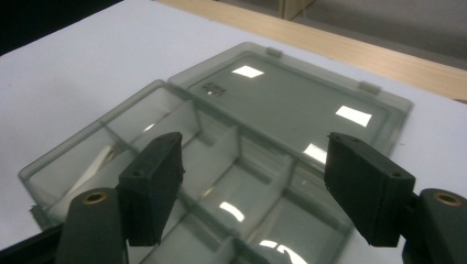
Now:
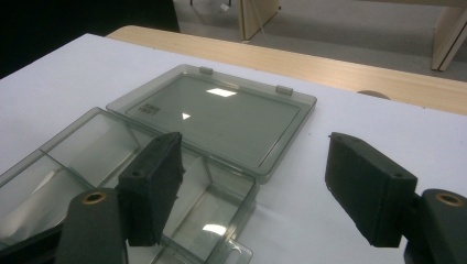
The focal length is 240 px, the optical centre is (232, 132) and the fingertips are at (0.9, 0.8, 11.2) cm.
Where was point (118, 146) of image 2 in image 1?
[182, 128]
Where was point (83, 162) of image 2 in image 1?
[143, 138]
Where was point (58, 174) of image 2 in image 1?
[118, 148]
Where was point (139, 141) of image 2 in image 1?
[202, 124]
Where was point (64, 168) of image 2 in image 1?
[124, 142]
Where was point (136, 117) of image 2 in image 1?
[198, 96]
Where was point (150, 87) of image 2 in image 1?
[212, 63]
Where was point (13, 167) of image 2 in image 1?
[73, 137]
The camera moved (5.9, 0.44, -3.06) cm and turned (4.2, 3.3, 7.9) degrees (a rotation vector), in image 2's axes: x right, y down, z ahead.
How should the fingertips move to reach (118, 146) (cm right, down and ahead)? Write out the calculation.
Match in image 1: (182, 128)
Lens distortion: small
Without the rotation = (182, 128) rotated by (-4.2, -3.3, -7.9) degrees = (168, 154)
Shift in x = 168 - 118 = 50 px
Pixels from centre = 168 - 232 = -64 px
Depth = (focal length * move right - pixels from centre * move ahead) / shift = (240 * 5.9 - (-64) * (-3.06)) / 50 = (1416 - 195.84) / 50 = 1220.16 / 50 = 24.4 cm
Right of the camera = (x - centre x) * depth / focal length = (118 - 232) * 24.4 / 240 = -11.6 cm
Down from the camera = (y - centre y) * depth / focal length = (146 - 132) * 24.4 / 240 = 1.4 cm
Offset = (right, down, depth) - fingertips = (-11.6, 1.4, 24.4) - (0.9, 0.8, 11.2) = (-12.5, 0.6, 13.2) cm
Would closing now pinch that exact spot? no
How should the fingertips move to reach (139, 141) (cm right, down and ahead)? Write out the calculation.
Match in image 1: (202, 124)
Lens distortion: small
Without the rotation = (202, 124) rotated by (-4.2, -3.3, -7.9) degrees = (188, 147)
Shift in x = 188 - 139 = 49 px
Pixels from centre = 188 - 232 = -44 px
Depth = (focal length * move right - pixels from centre * move ahead) / shift = (240 * 5.9 - (-44) * (-3.06)) / 49 = (1416 - 134.64) / 49 = 1281.36 / 49 = 26.2 cm
Right of the camera = (x - centre x) * depth / focal length = (139 - 232) * 26.2 / 240 = -10.2 cm
Down from the camera = (y - centre y) * depth / focal length = (141 - 132) * 26.2 / 240 = 1.0 cm
Offset = (right, down, depth) - fingertips = (-10.2, 1.0, 26.2) - (0.9, 0.8, 11.2) = (-11.1, 0.2, 15.0) cm
Would closing now pinch that exact spot? no
